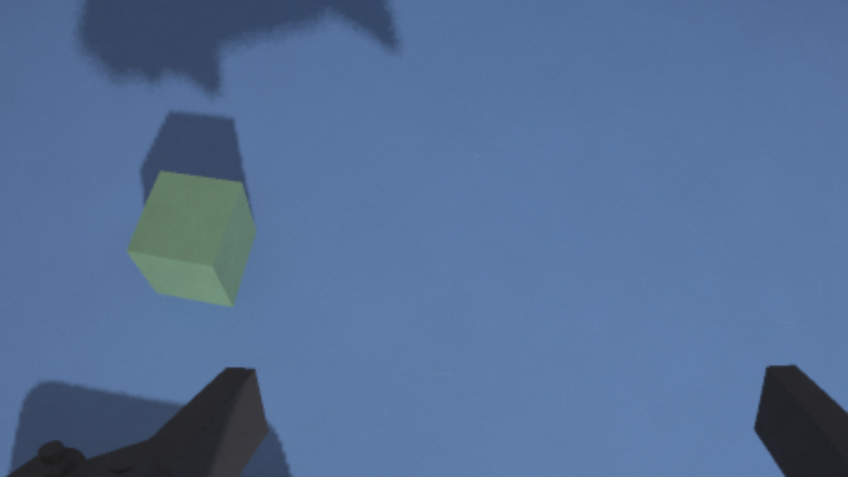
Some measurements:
Question: How should I move — left/right, up/down — so the gripper aims at the cube? I need it in centimeters. No need to be exact. Just the number. Use signs: + is right and down.
Answer: (-12, -1)

Question: Aligning with the surface at (x=359, y=158). Lateral correction? Vertical correction? I need it in centimeters. No need to be exact. Just the number. Positive means right and down.
Answer: (-7, -3)

Question: to reach the surface at (x=265, y=127) do the jaws go right?
Answer: No

Question: Based on the wrist camera image, which vertical direction must the end effector shift to point directly at the surface at (x=265, y=127)?
Answer: up

Question: Looking down the gripper's axis, how far ahead of the tips is the cube? I need it in centimeters. No need to be exact. Just the number.
Answer: 9

Question: fingertips to the surface at (x=359, y=158), forward component along the gripper's pointing direction only? I need it in centimeters. No need to be exact. Just the number.
Answer: 18

